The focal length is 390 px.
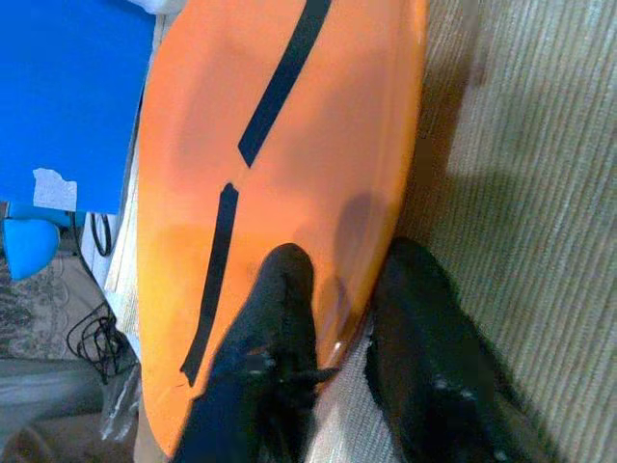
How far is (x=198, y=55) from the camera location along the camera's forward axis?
20.7 centimetres

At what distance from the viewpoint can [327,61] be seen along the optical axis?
0.117 metres

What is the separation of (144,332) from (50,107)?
0.661 ft

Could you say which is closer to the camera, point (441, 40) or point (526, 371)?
point (526, 371)

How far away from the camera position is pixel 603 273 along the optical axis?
6.8 centimetres

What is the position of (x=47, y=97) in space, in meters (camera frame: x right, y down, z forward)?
(-0.202, -0.100, 0.302)

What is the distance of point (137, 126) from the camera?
34.4 centimetres

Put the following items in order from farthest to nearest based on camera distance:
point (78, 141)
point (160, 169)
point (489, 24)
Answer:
point (78, 141) > point (160, 169) > point (489, 24)

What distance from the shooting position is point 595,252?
7.0 centimetres

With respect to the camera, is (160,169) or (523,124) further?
(160,169)

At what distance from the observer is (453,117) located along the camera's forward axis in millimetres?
94

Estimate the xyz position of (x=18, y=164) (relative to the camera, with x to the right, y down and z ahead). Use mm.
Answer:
(-228, -49, 307)

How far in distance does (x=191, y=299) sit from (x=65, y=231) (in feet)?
1.364

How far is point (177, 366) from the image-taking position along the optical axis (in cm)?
18.9

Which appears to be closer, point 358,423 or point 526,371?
point 526,371

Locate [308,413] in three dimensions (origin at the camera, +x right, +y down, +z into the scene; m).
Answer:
(0.000, 0.032, 0.068)

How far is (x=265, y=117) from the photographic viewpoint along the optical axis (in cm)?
14.7

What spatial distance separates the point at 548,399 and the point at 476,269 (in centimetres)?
2.7

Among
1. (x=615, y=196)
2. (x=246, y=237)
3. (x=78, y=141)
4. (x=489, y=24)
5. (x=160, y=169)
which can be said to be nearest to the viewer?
(x=615, y=196)

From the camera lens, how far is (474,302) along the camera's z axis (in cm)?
8.5

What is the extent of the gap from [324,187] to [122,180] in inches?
11.69

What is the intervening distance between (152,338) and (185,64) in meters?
0.156

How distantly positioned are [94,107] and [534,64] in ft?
1.092
